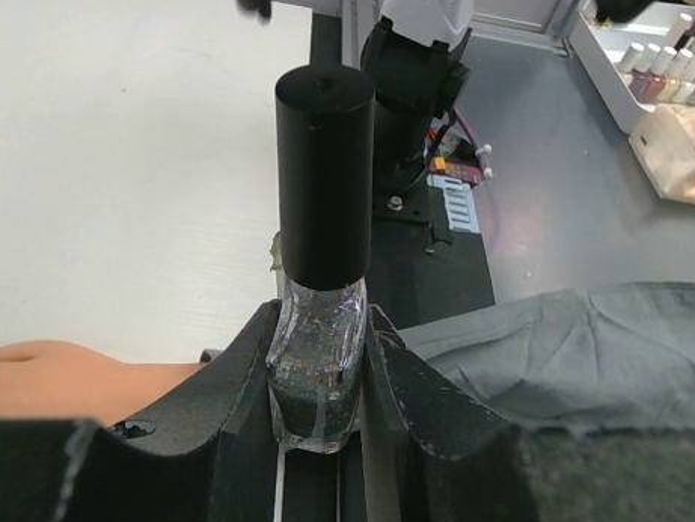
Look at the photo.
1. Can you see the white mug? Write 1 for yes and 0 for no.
0
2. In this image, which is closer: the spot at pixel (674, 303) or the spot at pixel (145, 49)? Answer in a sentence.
Looking at the spot at pixel (674, 303) and the spot at pixel (145, 49), the camera sits closer to the spot at pixel (674, 303).
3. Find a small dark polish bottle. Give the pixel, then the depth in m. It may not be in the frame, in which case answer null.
(320, 361), 0.110 metres
